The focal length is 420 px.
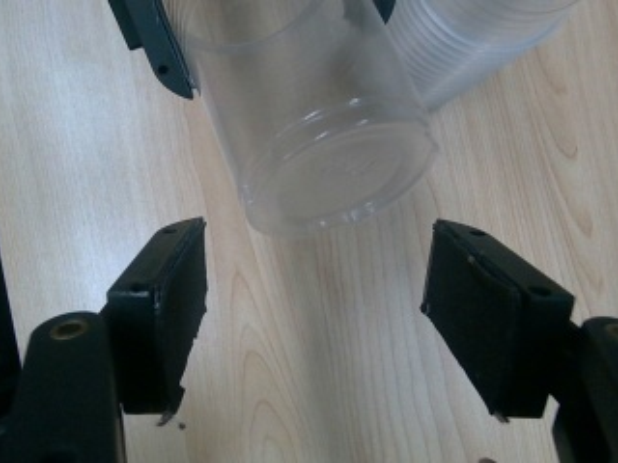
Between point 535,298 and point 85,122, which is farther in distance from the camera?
point 85,122

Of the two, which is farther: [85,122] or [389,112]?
[85,122]

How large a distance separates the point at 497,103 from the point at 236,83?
0.22 m

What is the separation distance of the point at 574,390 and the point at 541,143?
0.804 feet

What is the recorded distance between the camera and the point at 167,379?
7.3 cm

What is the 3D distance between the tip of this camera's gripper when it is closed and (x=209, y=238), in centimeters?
13.8

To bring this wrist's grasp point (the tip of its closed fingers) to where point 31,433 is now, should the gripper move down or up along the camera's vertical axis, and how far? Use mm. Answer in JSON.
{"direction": "down", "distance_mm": 17}

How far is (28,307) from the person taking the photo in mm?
220

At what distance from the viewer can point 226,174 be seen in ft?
0.79

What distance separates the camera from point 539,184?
0.28 metres

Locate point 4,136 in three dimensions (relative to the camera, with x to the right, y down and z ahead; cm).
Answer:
(-16.9, -5.3, 21.9)

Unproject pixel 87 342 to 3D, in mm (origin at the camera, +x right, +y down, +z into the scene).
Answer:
(-34, 17, 61)

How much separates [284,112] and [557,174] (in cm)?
24.3

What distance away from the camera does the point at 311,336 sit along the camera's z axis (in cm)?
24.8

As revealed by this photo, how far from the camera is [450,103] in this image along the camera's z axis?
0.27m

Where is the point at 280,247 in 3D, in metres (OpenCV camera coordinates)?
(-0.017, 0.010, 0.245)

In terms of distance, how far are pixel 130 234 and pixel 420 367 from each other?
0.618 feet

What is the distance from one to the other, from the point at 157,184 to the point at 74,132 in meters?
0.06

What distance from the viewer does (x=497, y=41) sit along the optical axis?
170 mm

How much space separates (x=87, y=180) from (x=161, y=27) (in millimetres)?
142

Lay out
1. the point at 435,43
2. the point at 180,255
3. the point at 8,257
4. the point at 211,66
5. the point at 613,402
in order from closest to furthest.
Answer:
the point at 613,402
the point at 180,255
the point at 211,66
the point at 435,43
the point at 8,257

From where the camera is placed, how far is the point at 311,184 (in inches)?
4.07

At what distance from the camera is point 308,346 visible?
0.25 meters

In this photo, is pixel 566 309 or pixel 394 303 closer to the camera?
pixel 566 309

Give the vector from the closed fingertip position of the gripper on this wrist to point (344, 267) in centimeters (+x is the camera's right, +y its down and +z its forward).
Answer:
(2.1, 1.5, 13.9)

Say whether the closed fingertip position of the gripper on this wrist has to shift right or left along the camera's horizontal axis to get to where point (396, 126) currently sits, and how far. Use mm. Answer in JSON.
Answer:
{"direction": "right", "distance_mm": 20}

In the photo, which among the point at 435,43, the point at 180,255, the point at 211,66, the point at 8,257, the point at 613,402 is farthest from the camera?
the point at 8,257
